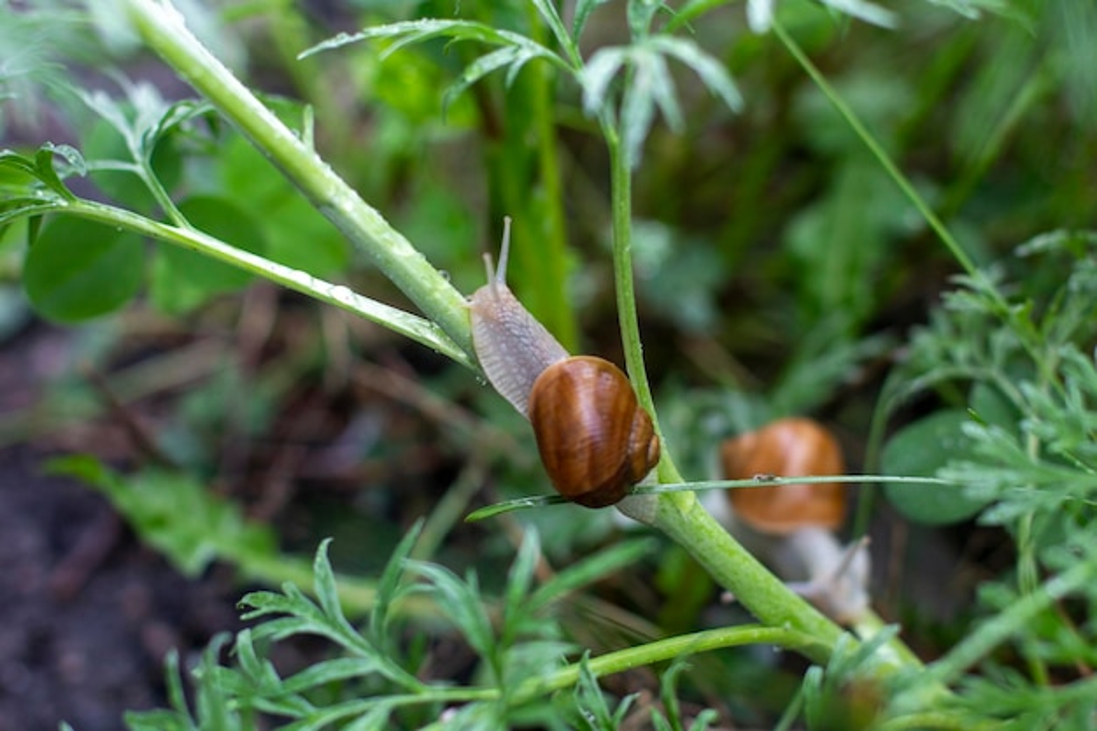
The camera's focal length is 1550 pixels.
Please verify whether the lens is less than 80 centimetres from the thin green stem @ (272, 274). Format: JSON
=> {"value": true}
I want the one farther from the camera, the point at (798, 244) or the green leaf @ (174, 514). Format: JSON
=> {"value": "point at (798, 244)"}
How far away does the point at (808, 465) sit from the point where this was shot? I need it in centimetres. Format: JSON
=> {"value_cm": 47.5}
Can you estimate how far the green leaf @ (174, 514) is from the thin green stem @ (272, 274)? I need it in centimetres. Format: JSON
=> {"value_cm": 21.8}
